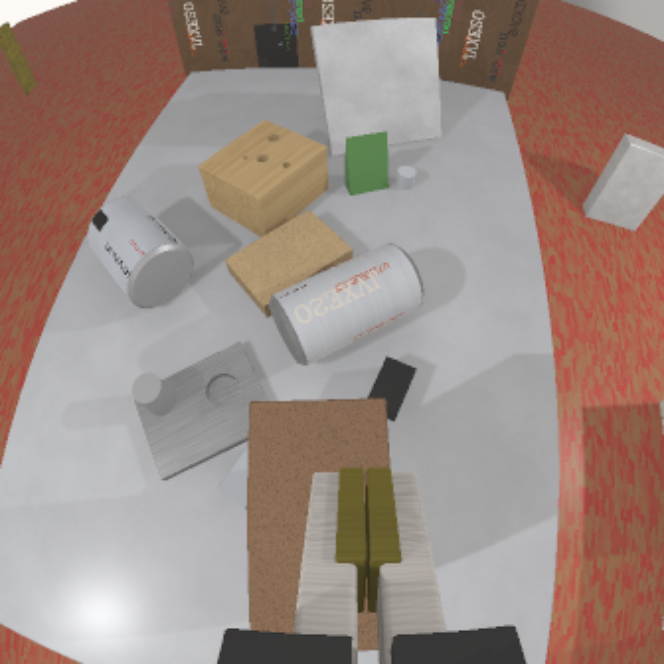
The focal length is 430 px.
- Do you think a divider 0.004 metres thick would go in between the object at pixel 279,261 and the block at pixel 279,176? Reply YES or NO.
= YES
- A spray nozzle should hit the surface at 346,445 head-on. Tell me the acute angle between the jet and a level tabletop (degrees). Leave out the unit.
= 90
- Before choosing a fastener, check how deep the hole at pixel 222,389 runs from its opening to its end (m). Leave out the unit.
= 0.007
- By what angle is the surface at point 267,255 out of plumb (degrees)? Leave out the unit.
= 90
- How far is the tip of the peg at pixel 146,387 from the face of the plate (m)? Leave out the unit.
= 0.034
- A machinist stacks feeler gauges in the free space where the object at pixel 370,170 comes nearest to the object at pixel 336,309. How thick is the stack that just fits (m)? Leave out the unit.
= 0.117
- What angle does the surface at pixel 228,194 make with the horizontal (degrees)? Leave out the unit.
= 89
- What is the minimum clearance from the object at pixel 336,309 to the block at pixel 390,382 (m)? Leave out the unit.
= 0.025
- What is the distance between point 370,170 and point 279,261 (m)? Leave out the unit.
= 0.158
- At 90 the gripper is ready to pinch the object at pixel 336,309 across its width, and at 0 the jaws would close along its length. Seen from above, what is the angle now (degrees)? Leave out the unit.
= 31
